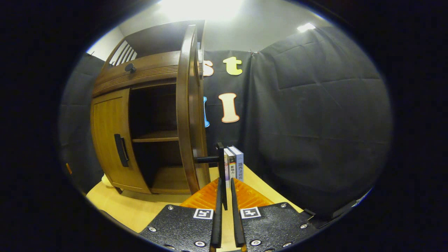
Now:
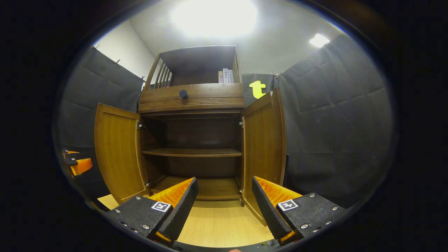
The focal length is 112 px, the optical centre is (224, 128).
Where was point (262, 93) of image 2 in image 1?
[237, 69]
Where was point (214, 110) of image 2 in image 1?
[161, 82]
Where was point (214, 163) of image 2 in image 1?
[179, 149]
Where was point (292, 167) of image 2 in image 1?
[269, 151]
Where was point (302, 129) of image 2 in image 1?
[281, 109]
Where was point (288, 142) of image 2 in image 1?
[265, 123]
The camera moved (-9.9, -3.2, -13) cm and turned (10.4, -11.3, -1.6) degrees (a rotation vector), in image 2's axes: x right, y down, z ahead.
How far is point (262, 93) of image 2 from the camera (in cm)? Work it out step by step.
Match in image 1: (237, 69)
Lens distortion: too large to triangulate
Depth by eye ≈ 134.3 cm
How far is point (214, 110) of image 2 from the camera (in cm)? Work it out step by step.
Match in image 1: (161, 82)
Lens distortion: too large to triangulate
Depth by eye ≈ 51.9 cm
